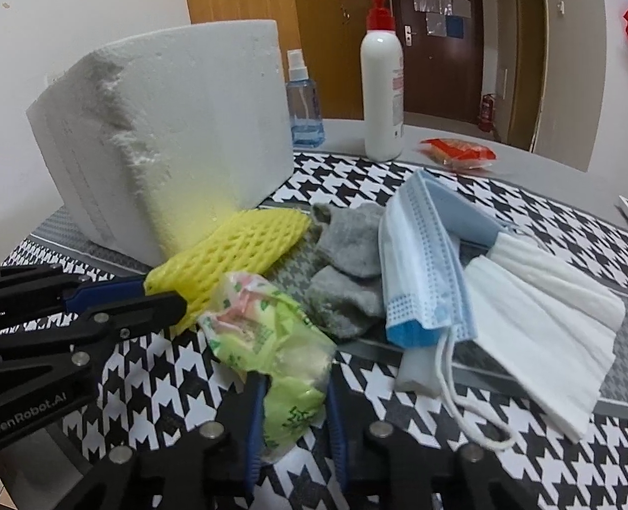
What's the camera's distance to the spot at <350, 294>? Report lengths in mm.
Looks like 141 mm.

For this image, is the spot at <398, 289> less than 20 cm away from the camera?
yes

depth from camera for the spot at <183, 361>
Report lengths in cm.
Roughly 14.5 cm from the viewpoint.

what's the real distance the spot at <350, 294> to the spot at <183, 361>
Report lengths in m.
Looks like 0.095 m.

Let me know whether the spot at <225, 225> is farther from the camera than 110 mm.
yes

